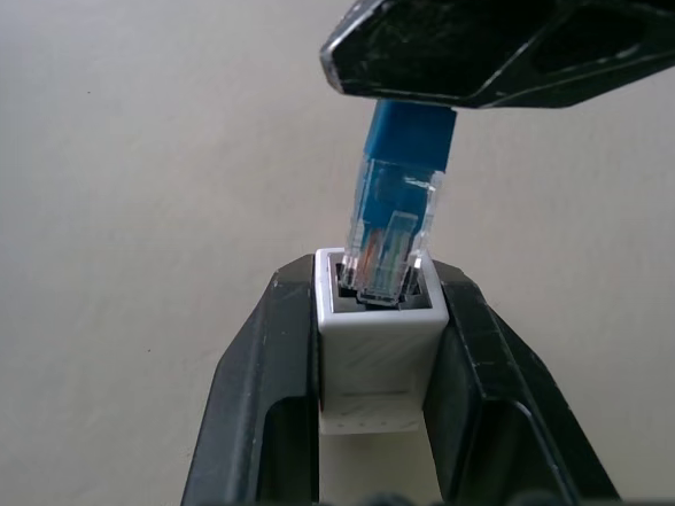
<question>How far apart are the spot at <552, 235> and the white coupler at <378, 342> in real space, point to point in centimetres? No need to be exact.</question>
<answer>Approximately 8 centimetres</answer>
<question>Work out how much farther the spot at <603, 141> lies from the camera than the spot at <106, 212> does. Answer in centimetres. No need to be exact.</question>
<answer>Approximately 4 centimetres</answer>
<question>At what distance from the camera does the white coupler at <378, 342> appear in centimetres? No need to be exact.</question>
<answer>Approximately 7 centimetres</answer>
